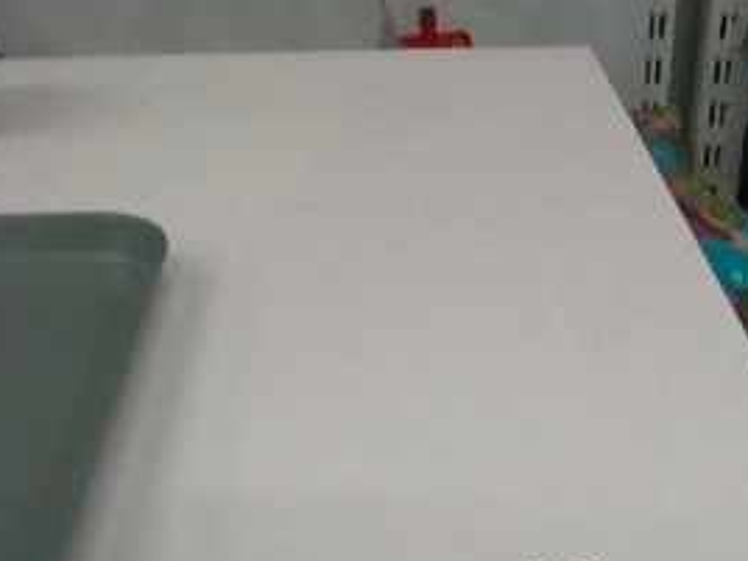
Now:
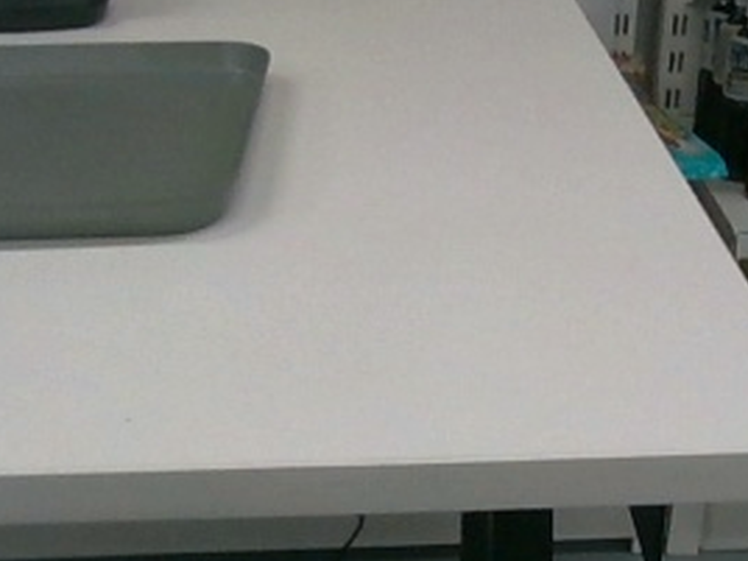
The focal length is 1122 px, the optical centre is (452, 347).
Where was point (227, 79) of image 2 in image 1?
[104, 278]
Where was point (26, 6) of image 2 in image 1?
out of view
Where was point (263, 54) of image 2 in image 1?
[159, 236]
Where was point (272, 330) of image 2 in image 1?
out of view
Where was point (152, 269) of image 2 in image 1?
out of view
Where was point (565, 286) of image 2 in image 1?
out of view
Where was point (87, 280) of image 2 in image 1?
out of view
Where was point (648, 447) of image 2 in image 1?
out of view
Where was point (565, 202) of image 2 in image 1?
out of view
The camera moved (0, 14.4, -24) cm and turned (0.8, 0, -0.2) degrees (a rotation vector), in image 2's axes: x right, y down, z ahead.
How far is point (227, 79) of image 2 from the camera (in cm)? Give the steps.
Match in image 1: (104, 278)
Lens distortion: small
Corrected for the turn = (104, 278) rotated by (-0.8, 0, 0.2) degrees = (104, 292)
Disparity in y = 292 − 79 = 213 px
Pixels from centre = 292 − 347 = -55 px
Depth = (focal length × move down − pixels from centre × move ahead) / disparity = (1122 × 14.4 − (-55) × (-24)) / 213 = (16156.8 − 1320) / 213 = 14836.8 / 213 = 69.7 cm
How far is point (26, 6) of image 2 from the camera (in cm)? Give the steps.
Match in image 1: out of view, so can't triangulate
Estimated depth ≈ 80.9 cm
